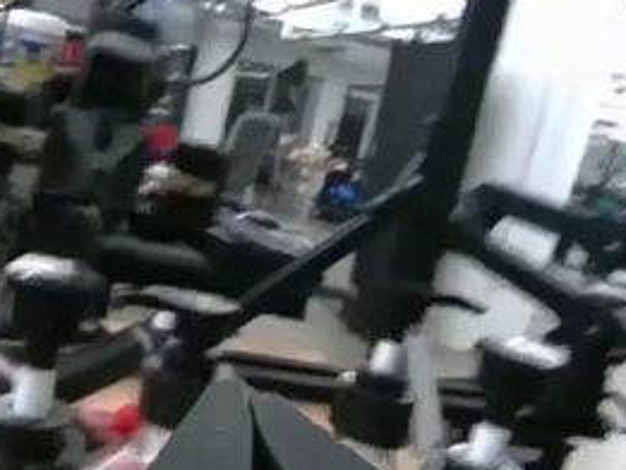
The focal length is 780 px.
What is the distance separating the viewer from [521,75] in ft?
12.97

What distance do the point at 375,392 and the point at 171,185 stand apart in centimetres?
32.3

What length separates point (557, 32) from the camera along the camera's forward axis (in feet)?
12.83

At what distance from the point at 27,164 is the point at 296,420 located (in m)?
0.49

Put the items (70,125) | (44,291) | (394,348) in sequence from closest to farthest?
(44,291), (70,125), (394,348)

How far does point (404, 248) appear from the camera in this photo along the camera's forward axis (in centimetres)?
80.1

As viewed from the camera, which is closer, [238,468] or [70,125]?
[238,468]

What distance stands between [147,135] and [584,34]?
3.70m

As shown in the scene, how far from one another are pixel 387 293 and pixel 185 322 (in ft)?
1.09

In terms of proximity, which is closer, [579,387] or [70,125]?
[70,125]

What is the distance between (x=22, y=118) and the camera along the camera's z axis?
22.64 inches

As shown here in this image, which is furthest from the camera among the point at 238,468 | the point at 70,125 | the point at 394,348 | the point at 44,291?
the point at 394,348

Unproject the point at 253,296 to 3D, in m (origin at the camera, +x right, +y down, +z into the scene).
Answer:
(-0.062, 0.061, 0.775)

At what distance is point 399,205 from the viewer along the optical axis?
0.79 m

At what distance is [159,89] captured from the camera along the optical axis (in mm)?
569

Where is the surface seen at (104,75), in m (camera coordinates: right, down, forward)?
(-0.150, -0.114, 0.548)

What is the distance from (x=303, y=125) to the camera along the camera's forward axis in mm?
3935

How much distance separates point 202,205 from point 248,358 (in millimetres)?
291

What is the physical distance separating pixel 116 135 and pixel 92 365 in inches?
6.39

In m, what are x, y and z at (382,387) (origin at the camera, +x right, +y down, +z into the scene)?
(0.065, 0.149, 0.769)

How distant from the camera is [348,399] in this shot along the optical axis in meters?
0.77

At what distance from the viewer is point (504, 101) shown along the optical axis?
13.049 ft

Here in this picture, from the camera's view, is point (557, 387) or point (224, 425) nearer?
point (224, 425)
